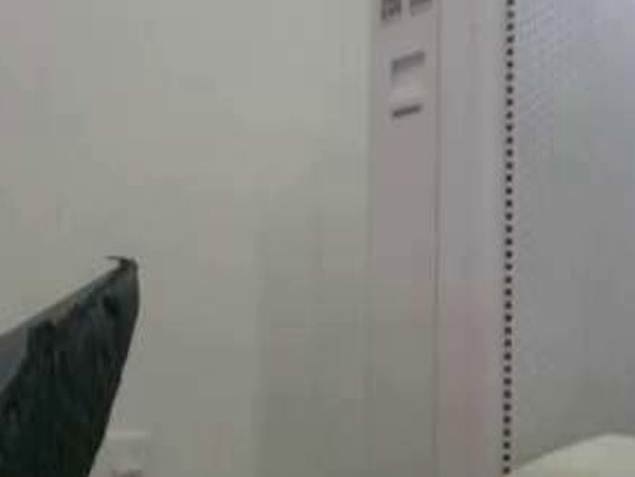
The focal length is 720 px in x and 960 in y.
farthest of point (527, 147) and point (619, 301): Point (619, 301).
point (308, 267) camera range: 168 cm.
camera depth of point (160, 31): 146 cm.
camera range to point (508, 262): 107 cm.
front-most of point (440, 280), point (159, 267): Point (440, 280).
